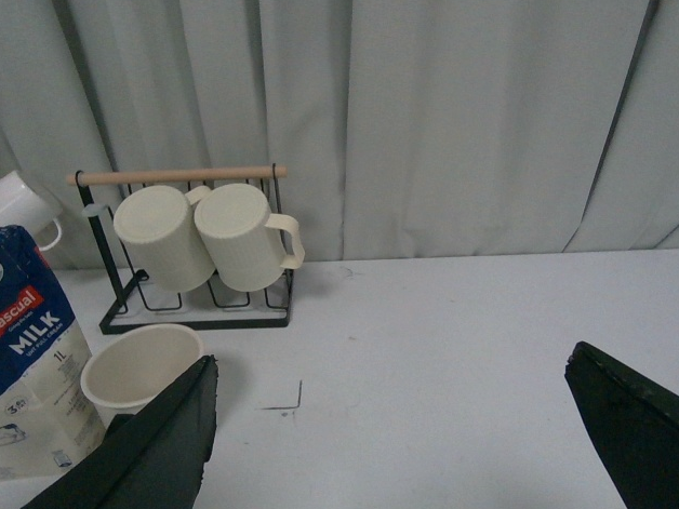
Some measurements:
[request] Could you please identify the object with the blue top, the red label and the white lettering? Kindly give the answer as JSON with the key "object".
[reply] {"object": "milk carton"}
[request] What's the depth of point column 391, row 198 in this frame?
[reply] About 22.9 in.
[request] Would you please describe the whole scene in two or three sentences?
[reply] A white tabletop stands in front of a pale grey curtain, with most of the objects gathered on the left side. There is a black wire rack with a wooden bar holding pale mugs, along with a milk carton and another pale cup near it. Two dark gripper fingers come into view at the lower left and the right, and the middle of the table is mostly clear apart from some small dark marks.
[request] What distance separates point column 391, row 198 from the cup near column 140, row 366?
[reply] Around 14.3 in, point to point.
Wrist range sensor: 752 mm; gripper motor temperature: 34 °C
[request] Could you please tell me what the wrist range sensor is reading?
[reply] The wrist range sensor is reading 752 mm.
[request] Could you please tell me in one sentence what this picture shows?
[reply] The picture shows a white table with a rack of pale mugs, another pale cup and a milk carton, seen between two dark gripper fingers.
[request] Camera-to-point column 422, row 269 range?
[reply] Its depth is about 24.7 in.
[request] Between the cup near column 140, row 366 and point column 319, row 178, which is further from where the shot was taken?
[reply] Point column 319, row 178 is deeper.
